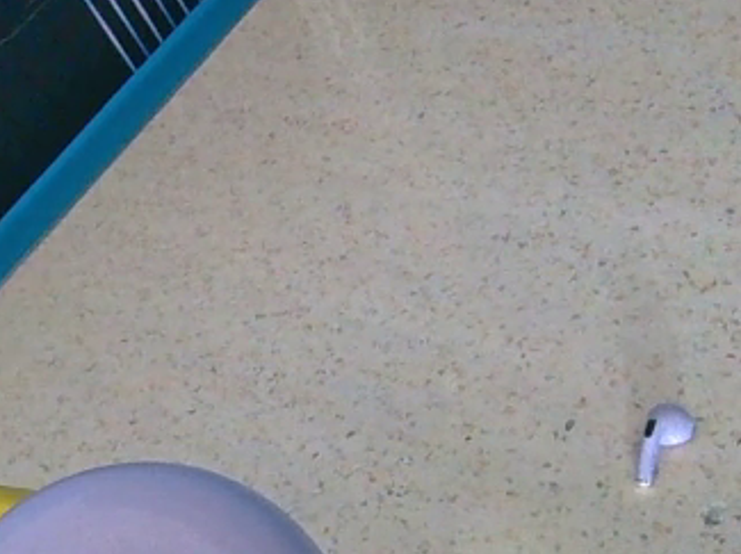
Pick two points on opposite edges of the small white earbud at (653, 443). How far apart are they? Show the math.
Real size ≈ 2.6 cm
Edge pixels: (638, 462), (682, 410)
Apparent size = √((682 - 638)² + (462 - 410)²) = 68 px
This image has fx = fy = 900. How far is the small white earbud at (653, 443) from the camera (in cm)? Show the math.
Depth = focal length · real size / apparent size = 900 · 2.6 / 68 = 34.4 cm
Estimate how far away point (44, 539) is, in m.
0.097
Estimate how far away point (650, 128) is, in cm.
44.1
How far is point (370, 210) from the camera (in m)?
0.494
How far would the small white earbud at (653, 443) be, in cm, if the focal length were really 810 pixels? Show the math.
Depth = focal length · real size / apparent size = 810 · 2.6 / 68 = 31.0 cm
